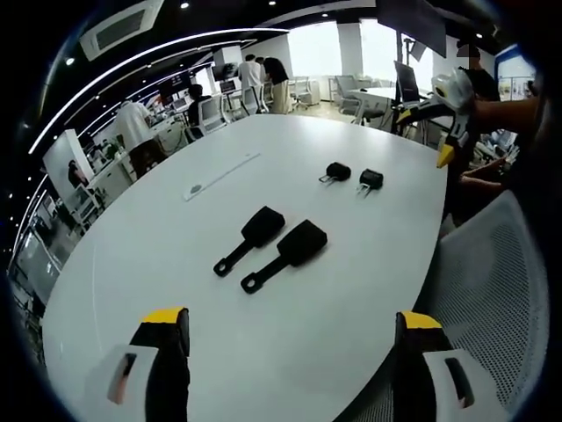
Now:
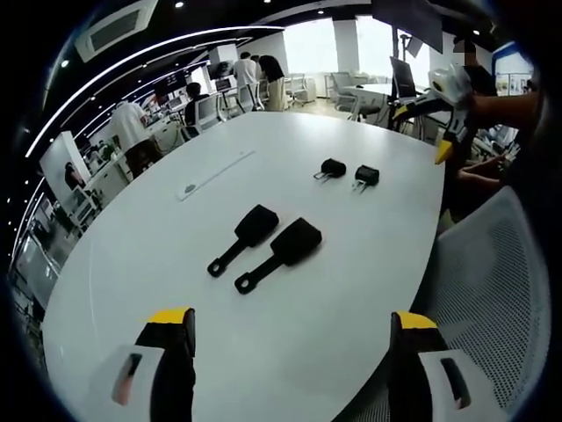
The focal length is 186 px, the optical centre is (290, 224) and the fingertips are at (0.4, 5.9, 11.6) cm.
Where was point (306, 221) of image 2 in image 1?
[312, 222]
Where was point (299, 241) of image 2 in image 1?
[305, 243]
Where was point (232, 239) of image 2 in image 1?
[238, 240]
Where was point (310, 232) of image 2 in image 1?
[316, 234]
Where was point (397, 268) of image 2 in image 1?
[400, 270]
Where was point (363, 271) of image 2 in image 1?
[367, 273]
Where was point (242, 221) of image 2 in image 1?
[249, 222]
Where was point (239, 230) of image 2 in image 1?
[245, 231]
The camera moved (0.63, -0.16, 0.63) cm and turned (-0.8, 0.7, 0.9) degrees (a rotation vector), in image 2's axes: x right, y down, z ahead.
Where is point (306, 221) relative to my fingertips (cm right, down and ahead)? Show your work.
Same point in image 1: (312, 222)
Lens distortion: small
With the camera's turn undone = (312, 222) rotated by (0.8, -0.7, -0.9) degrees = (310, 219)
Disparity in x = 310 - 306 = 4 px, too small to triangulate
Estimated depth ~ 31.1 cm
Right of the camera = (x - centre x) * depth / focal length = (306 - 290) * 31.1 / 186 = 2.7 cm
Down from the camera = (y - centre y) * depth / focal length = (221 - 224) * 31.1 / 186 = -0.5 cm
From the fingertips = (right, down, depth) - fingertips = (2.7, -0.5, 31.1) - (0.4, 5.9, 11.6) = (2.3, -6.4, 19.5) cm
Would the fingertips close on that exact spot? no
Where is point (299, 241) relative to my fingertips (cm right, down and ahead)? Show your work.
Same point in image 1: (305, 243)
Lens distortion: small
With the camera's turn undone = (305, 243) rotated by (0.8, -0.7, -0.9) degrees = (303, 240)
Disparity in x = 303 - 299 = 4 px, too small to triangulate
Estimated depth ~ 27.8 cm
Right of the camera ~ 1.4 cm
Down from the camera ~ 2.7 cm
From the fingertips = (right, down, depth) - fingertips = (1.4, 2.7, 27.8) - (0.4, 5.9, 11.6) = (1.0, -3.2, 16.2) cm
Would the fingertips close on that exact spot? no
